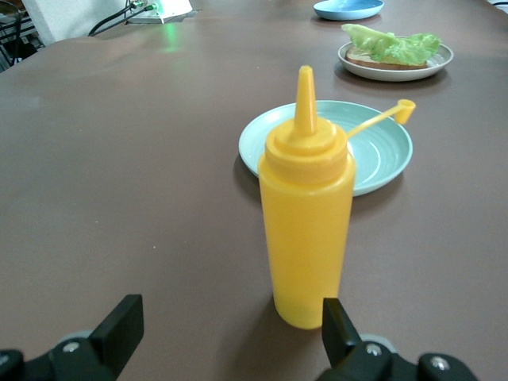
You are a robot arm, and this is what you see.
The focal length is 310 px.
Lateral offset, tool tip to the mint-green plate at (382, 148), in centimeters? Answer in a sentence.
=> The sideways correction needed to align the end effector with the mint-green plate at (382, 148) is 16.2cm right.
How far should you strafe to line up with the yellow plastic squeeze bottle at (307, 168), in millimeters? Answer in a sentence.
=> Relative to the jaws, the side-to-side position of the yellow plastic squeeze bottle at (307, 168) is 32mm right.
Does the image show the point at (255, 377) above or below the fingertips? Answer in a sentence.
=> The point at (255, 377) appears below the fingertips in the image.
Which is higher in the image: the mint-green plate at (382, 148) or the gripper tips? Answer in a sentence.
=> In the image, the mint-green plate at (382, 148) appears higher than the gripper tips.
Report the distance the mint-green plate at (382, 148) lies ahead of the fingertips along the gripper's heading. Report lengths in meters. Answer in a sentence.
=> The remaining forward travel before the fingers are even with the mint-green plate at (382, 148) is 0.209m.
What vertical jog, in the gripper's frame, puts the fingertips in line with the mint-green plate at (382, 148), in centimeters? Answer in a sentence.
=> The up/down move of the end effector in its own frame that lines it up with the mint-green plate at (382, 148) is 8.7cm up.
